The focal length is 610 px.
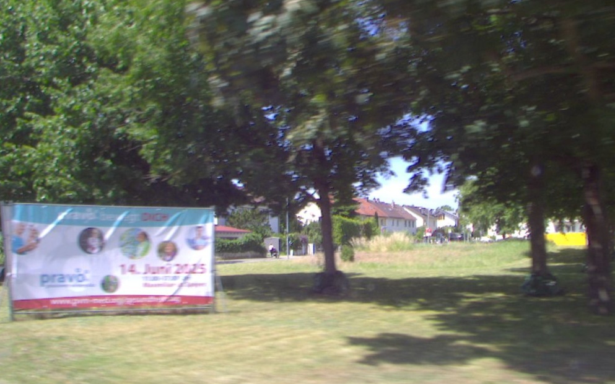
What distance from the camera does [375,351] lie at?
7260 mm

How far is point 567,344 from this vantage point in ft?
26.6

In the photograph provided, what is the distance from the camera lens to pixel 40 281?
1040 centimetres

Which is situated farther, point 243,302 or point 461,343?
point 243,302

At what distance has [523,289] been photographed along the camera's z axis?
58.0 ft

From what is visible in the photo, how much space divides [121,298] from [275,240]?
6488 centimetres

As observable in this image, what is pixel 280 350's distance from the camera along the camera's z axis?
7230 millimetres

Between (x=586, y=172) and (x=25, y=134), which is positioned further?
(x=25, y=134)

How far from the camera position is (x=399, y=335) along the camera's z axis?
885cm

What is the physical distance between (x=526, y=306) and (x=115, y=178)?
10.4 meters

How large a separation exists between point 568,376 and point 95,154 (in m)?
15.0

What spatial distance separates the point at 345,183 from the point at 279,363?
9120 millimetres

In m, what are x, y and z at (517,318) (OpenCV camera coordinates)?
(3.99, 2.30, 11.38)

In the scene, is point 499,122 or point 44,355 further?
point 499,122

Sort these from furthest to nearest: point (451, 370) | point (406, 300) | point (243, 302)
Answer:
point (406, 300) → point (243, 302) → point (451, 370)

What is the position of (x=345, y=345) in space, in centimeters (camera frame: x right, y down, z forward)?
(49, 191, 771)

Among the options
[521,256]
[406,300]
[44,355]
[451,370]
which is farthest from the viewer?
[521,256]

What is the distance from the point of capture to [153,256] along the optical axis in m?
11.1

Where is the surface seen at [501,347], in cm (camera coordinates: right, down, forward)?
(257, 196, 786)

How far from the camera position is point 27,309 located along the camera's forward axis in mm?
10267

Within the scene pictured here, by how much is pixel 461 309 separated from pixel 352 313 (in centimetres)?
265

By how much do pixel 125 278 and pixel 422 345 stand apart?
5671mm

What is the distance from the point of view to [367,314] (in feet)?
37.7
